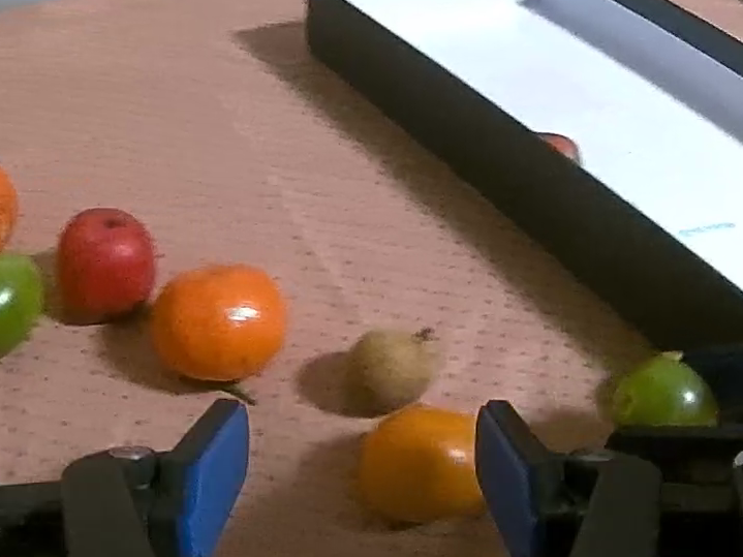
**In the wrist camera image, which vertical direction is the tangerine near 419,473 from the red apple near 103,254? Reply with down or up.**
down

**The tangerine is the destination. Which way should the red apple be pushed: left or right?**
right

**Is a finger opening of 6 centimetres wide enough for the orange fruit near 218,319? Yes or no?**
yes

**Toward which side of the frame must the orange fruit near 218,319 be moved to get to the green fruit near 0,296? Say left or right.**
left

**In the image, should the tangerine move up or down to reach the orange fruit near 218,319?**
up

**On the screen, to get to the green fruit near 0,296, which vertical direction does the tangerine need to take?**
up

